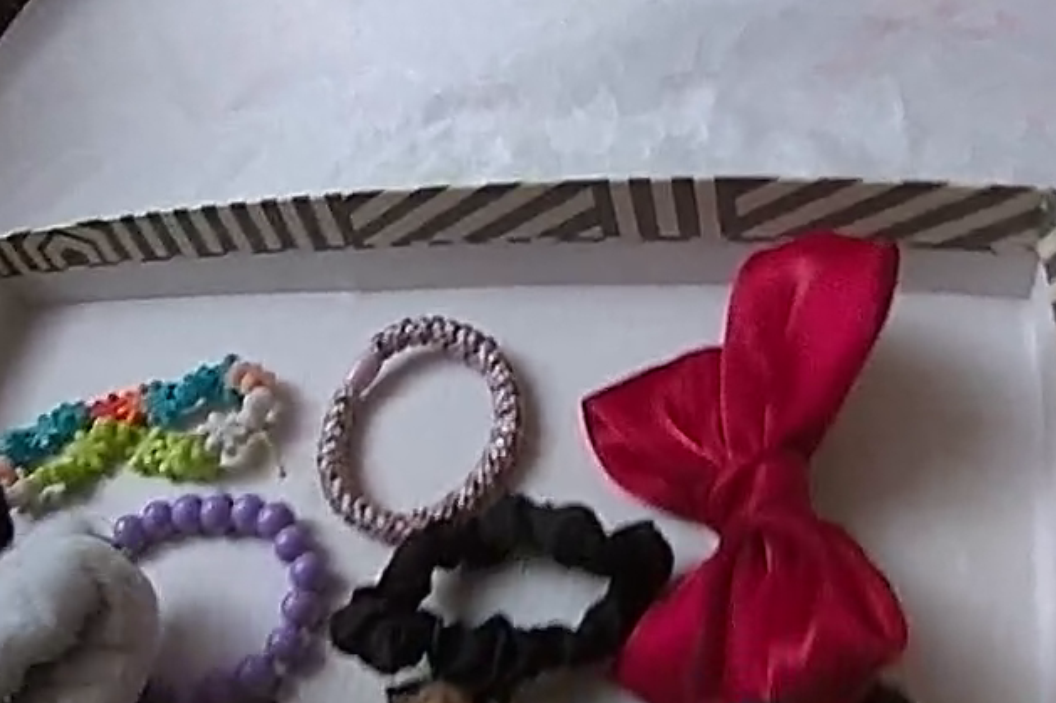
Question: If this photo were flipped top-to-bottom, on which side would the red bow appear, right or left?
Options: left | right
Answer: right

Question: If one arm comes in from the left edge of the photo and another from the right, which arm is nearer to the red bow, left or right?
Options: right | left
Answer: right

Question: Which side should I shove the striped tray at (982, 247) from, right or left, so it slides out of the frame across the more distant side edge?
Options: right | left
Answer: right

